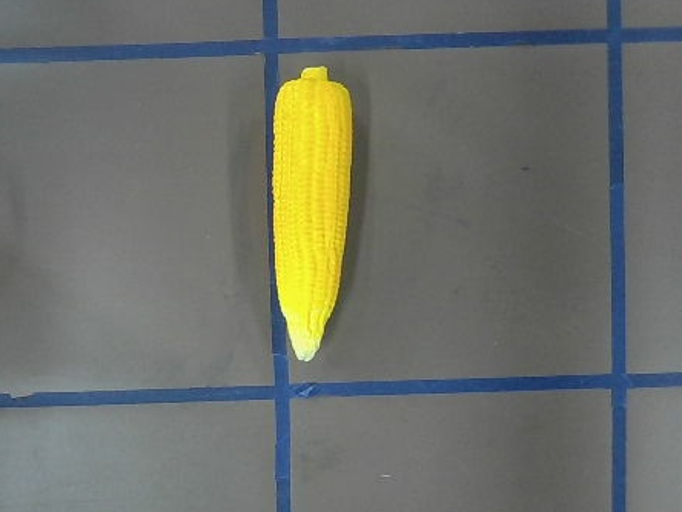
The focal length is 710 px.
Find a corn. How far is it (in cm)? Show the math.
Position in the image: (314, 113)
Endpoints: (307, 360), (314, 68)
Size in the image = sqrt((314 - 307)^2 + (360 - 68)^2) = 292 px
True size ≈ 18.8 cm
Depth = focal length * true size / size in the image = 710 * 18.8 / 292 = 45.7 cm
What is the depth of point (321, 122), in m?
0.443
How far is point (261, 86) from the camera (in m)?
0.488
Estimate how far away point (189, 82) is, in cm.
48.8
